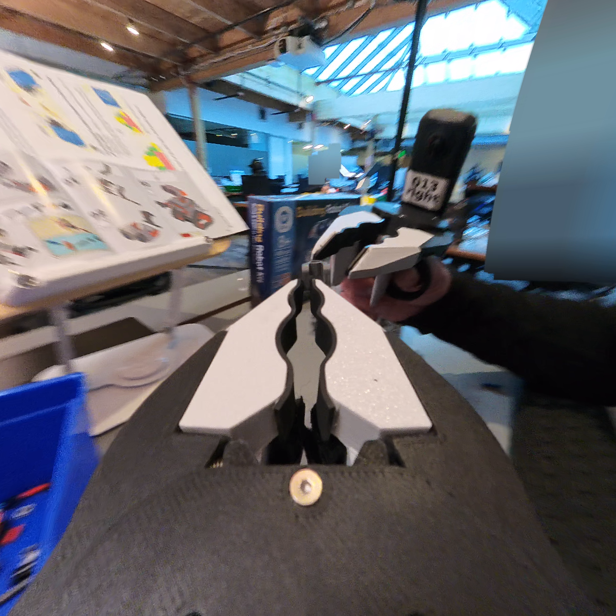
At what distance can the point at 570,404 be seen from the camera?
0.326 metres

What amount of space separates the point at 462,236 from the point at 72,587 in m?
2.276

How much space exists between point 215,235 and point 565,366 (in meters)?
0.491

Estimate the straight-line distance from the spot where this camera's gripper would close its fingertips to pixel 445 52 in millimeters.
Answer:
6989

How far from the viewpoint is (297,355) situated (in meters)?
0.428

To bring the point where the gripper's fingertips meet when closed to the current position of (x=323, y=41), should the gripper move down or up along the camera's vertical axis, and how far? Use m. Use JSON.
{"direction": "up", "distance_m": 4.066}

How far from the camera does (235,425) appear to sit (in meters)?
0.064

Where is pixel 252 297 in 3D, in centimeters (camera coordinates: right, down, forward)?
(-11.3, -2.1, 52.6)

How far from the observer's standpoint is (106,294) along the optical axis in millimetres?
1287

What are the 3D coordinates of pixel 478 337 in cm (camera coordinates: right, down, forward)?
(21.0, 3.6, 31.8)

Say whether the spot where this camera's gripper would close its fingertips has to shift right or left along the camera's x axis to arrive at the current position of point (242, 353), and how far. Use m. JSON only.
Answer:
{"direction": "left", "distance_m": 0.022}

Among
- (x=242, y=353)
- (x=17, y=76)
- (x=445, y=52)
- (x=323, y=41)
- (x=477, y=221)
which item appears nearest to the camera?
(x=242, y=353)

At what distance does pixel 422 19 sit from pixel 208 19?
4.778 metres

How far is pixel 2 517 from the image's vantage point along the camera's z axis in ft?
0.691

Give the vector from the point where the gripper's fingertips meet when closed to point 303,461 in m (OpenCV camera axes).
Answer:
(-0.004, 0.174, 0.116)

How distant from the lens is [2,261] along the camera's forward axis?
0.688 feet

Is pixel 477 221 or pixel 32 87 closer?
pixel 32 87

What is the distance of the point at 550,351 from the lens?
30.6 centimetres

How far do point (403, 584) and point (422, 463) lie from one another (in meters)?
0.022

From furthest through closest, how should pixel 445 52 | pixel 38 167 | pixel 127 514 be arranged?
pixel 445 52
pixel 38 167
pixel 127 514

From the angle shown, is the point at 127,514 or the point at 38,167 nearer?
the point at 127,514

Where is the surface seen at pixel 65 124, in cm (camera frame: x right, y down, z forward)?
(-29.4, -22.2, 31.3)

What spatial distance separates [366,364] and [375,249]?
105 millimetres

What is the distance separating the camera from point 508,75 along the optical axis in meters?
4.654

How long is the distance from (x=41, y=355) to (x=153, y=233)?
298 millimetres

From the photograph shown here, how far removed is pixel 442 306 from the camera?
30.1 centimetres

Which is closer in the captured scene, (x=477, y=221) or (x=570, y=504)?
(x=570, y=504)
